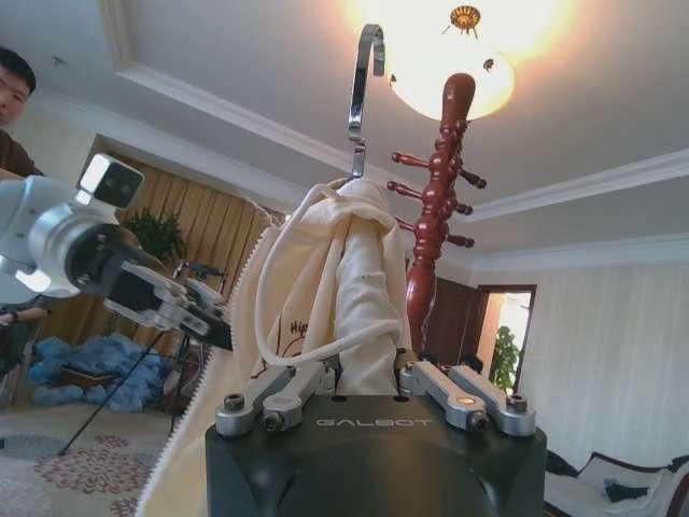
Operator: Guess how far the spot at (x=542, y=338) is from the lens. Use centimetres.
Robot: 439.0 cm
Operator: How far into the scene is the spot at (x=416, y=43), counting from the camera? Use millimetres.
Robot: 1719 mm
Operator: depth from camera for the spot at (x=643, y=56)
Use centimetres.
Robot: 197.1 cm
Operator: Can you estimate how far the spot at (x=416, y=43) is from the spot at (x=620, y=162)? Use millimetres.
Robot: 1995 mm
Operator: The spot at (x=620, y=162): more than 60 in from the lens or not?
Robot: yep
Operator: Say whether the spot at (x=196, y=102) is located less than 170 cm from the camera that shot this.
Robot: nope
